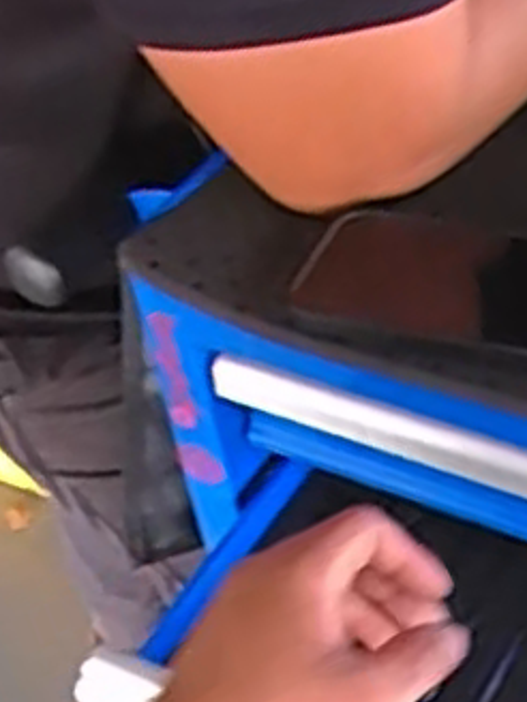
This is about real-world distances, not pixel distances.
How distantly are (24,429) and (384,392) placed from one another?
0.418 meters

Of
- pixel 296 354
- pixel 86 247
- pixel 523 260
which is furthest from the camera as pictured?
pixel 86 247

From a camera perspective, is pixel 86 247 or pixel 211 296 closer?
pixel 211 296

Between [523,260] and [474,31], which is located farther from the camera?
[523,260]

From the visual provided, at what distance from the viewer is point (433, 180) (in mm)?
621

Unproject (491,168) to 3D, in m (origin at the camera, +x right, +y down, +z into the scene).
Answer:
(0.111, -0.089, 0.632)

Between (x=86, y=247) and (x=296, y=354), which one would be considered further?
(x=86, y=247)

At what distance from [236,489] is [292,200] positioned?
0.176 metres

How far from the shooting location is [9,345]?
2.812 ft

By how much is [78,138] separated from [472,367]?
10.56 inches

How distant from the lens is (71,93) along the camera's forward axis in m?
0.651

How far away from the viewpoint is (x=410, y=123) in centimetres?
55.3

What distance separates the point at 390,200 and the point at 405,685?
251mm

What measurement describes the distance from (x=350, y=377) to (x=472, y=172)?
0.457 ft

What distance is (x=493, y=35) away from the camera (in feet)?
1.925

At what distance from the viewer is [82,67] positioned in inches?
24.88

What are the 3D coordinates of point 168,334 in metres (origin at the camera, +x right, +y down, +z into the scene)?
(-0.044, -0.007, 0.614)

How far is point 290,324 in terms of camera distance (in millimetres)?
542

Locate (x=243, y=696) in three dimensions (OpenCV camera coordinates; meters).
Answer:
(-0.007, 0.116, 0.432)

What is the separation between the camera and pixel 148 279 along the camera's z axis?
0.579 metres

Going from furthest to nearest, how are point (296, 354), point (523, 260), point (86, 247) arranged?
point (86, 247) > point (523, 260) > point (296, 354)

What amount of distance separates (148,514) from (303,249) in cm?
36.6

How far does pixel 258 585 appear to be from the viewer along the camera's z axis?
466 mm
